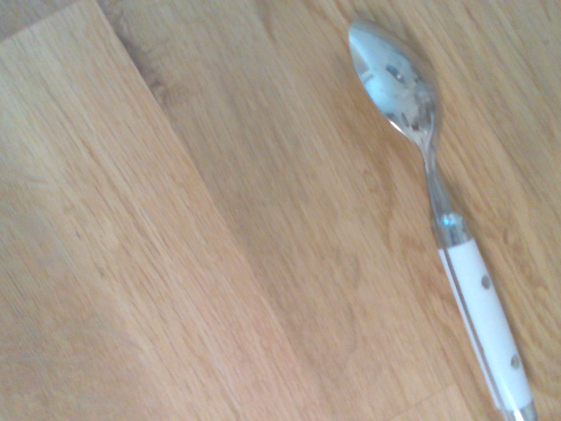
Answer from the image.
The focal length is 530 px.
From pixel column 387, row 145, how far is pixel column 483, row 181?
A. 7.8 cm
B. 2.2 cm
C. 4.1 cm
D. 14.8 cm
C.
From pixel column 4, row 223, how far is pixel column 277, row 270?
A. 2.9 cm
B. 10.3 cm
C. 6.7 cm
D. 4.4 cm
B.
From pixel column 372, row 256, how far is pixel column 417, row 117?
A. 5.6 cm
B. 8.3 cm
A.
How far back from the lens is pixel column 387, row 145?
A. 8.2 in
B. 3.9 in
A.
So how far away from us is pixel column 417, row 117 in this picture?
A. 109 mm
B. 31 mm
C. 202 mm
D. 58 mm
C.
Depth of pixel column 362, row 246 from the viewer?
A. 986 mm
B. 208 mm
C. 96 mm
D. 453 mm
B.
